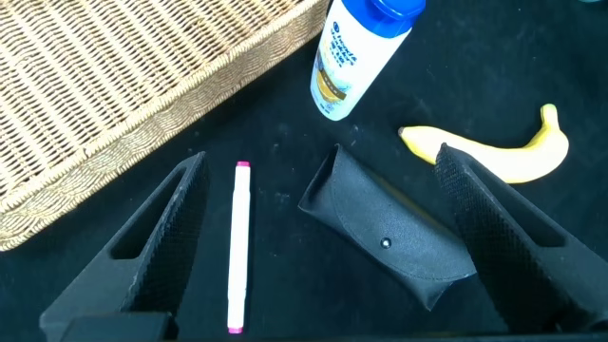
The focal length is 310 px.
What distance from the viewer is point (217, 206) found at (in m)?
0.29

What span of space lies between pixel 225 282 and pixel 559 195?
36.4 centimetres

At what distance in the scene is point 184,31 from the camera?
0.32 meters

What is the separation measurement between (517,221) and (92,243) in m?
0.32

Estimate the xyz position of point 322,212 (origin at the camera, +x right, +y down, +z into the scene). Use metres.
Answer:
(0.023, 0.039, 0.286)

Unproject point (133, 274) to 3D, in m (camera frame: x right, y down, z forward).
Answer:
(-0.037, 0.023, 0.068)

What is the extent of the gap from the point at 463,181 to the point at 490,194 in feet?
0.04

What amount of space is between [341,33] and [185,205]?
164 mm

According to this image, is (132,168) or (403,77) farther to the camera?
(403,77)

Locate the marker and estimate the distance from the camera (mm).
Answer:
(237, 244), 281 mm

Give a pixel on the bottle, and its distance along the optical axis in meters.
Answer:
[356,52], 0.205 meters

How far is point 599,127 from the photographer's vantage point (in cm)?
35.6

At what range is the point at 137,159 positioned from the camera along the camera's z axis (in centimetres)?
28.9

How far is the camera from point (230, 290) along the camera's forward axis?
27.3cm

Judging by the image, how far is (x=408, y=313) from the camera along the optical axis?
0.29 meters

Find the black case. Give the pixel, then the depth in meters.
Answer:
[394, 228], 0.271 meters

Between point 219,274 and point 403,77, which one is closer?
point 219,274

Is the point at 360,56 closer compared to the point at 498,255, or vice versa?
the point at 498,255

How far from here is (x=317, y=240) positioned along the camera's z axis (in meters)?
0.30

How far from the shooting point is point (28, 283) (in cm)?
26.4
